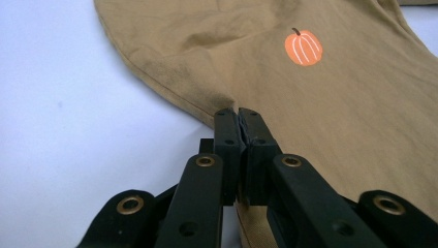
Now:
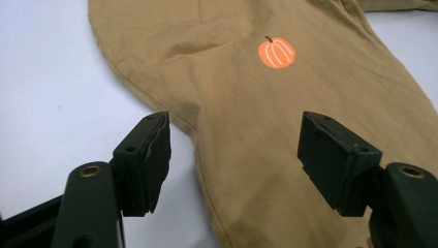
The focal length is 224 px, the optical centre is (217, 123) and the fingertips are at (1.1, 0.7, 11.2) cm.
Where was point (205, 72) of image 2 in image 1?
[224, 66]
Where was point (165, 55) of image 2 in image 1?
[182, 46]
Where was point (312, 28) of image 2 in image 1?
[340, 23]
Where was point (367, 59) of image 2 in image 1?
[403, 60]
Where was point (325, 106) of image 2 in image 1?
[359, 110]
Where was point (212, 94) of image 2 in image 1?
[233, 91]
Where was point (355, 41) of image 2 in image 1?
[390, 40]
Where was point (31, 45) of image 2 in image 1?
[31, 36]
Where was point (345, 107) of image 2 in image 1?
[382, 112]
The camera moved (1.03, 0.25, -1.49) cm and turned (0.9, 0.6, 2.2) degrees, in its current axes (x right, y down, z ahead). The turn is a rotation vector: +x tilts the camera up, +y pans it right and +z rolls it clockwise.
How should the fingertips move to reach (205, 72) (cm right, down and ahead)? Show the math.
Same point in image 1: (224, 66)
Lens distortion: small
Without the rotation = (224, 66) rotated by (-0.9, -0.6, -2.2) degrees = (220, 70)
Disparity in x = 220 - 205 = 15 px
Pixels from centre = 220 - 217 = 3 px
Depth = (focal length * move right - pixels from centre * move ahead) / disparity = (224 * 1.03 - 3 * (-1.49)) / 15 = (230.72 - (-4.47)) / 15 = 235.19 / 15 = 15.7 cm
Right of the camera = (x - centre x) * depth / focal length = (205 - 217) * 15.7 / 224 = -0.8 cm
Down from the camera = (y - centre y) * depth / focal length = (72 - 123) * 15.7 / 224 = -3.6 cm
From the fingertips = (right, down, depth) - fingertips = (-0.8, -3.6, 15.7) - (1.1, 0.7, 11.2) = (-1.9, -4.3, 4.5) cm
Between the fingers? no
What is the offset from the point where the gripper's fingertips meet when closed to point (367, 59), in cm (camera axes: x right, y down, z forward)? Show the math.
Same point in image 1: (403, 60)
Lens distortion: small
Without the rotation = (403, 60) rotated by (-0.9, -0.6, -2.2) degrees = (396, 57)
Disparity in x = 396 - 367 = 29 px
Pixels from centre = 396 - 217 = 179 px
Depth = (focal length * move right - pixels from centre * move ahead) / disparity = (224 * 1.03 - 179 * (-1.49)) / 29 = (230.72 - (-266.71)) / 29 = 497.43 / 29 = 17.2 cm
Right of the camera = (x - centre x) * depth / focal length = (367 - 217) * 17.2 / 224 = 11.5 cm
Down from the camera = (y - centre y) * depth / focal length = (59 - 123) * 17.2 / 224 = -4.9 cm
From the fingertips = (right, down, depth) - fingertips = (11.5, -4.9, 17.2) - (1.1, 0.7, 11.2) = (10.4, -5.6, 6.0) cm
Between the fingers? no
